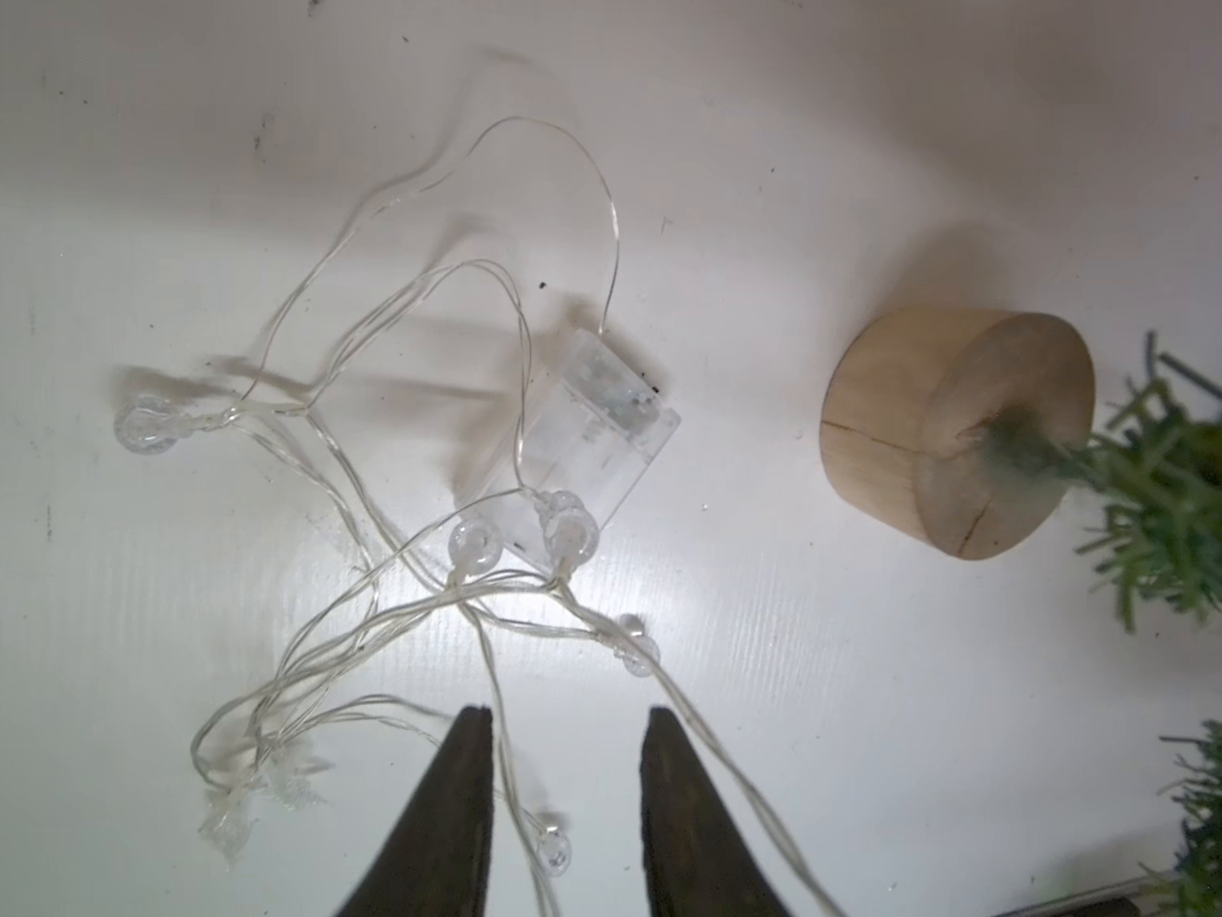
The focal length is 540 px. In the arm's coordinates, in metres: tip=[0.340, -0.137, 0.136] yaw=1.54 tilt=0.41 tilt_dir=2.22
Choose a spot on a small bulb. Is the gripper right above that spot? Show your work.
Small bulb: pixel (553, 854)
Spot straight below the gripper: (469, 505)
Offset right in the picture ≈ 0.034 m
Offset up in the picture ≈ -0.171 m
Picture right, in the arm's axes = (cos(yaw), sin(yaw)) = (cos(1.54), sin(1.54)) = (0.031, 1.000)
Picture up, in the arm's axes = (-sin(yaw), cos(yaw)) = (-1.000, 0.031)
Move = offset right * picture right + offset up * picture up = 0.034 * (0.031, 1.000) + (-0.171) * (-1.000, 0.031) = (0.172, 0.029) m
Target = tip + move = (0.340, -0.137) + (0.172, 0.029) = (0.512, -0.108) m
Length of the move = sqrt(0.172^2 + 0.029^2) = 0.174 m
Lined up (within 0.02 m)? 0.174 >= 0.02, so no
